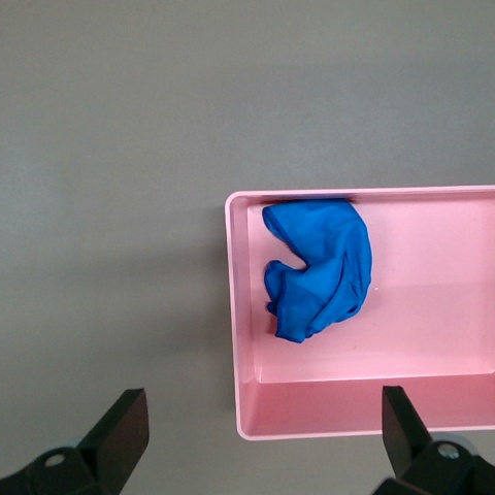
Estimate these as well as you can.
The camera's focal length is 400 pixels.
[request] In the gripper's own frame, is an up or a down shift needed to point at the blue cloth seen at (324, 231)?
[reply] up
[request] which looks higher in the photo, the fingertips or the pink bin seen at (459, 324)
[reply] the pink bin seen at (459, 324)
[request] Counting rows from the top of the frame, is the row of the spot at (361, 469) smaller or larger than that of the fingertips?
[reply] larger
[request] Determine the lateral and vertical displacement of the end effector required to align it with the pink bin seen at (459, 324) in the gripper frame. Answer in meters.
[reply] 0.217 to the right / 0.068 down
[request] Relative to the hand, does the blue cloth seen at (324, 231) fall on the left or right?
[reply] right
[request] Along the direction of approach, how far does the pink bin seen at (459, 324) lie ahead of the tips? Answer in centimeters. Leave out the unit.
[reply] 30.9
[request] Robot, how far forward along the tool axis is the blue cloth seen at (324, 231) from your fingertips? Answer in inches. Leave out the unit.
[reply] 10.9
